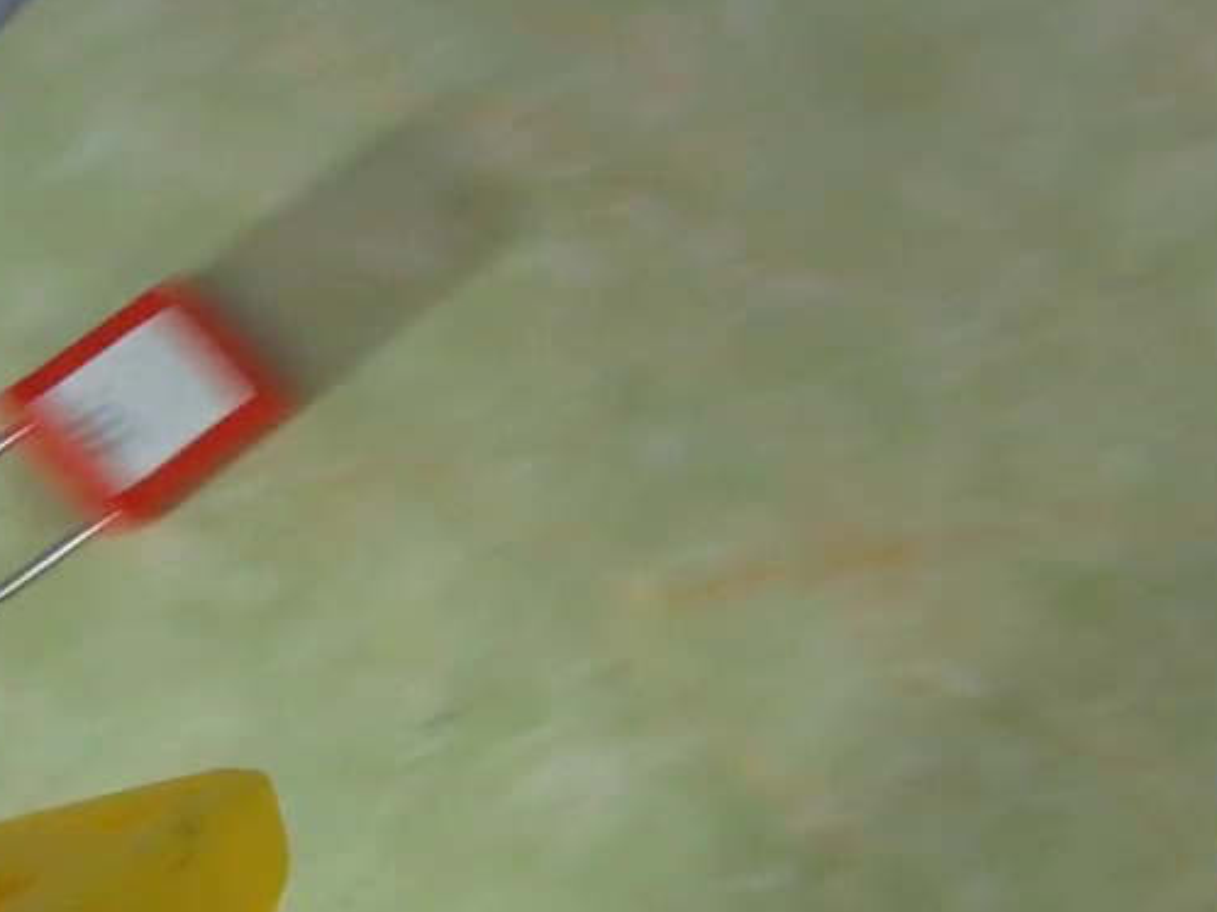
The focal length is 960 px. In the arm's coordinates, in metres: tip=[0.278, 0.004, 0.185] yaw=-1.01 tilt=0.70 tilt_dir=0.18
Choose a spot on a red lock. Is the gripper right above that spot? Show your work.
Red lock: pixel (137, 396)
Going straight down, the gripper lands at: (570, 648)
Error right in the picture ≈ -0.101 m
Error up in the picture ≈ 0.057 m
Picture right, in the arm's axes = (cos(yaw), sin(yaw)) = (cos(-1.01), sin(-1.01)) = (0.532, -0.847)
Picture up, in the arm's axes = (-sin(yaw), cos(yaw)) = (0.847, 0.532)
Move = error right * picture right + error up * picture up = -0.101 * (0.532, -0.847) + 0.057 * (0.847, 0.532) = (-0.005, 0.116) m
New position = tip + move = (0.278, 0.004) + (-0.005, 0.116) = (0.273, 0.120) m
Length of the move = sqrt((-0.005)^2 + 0.116^2) = 0.116 m
Lined up (within 0.02 m)? 0.116 >= 0.02, so no
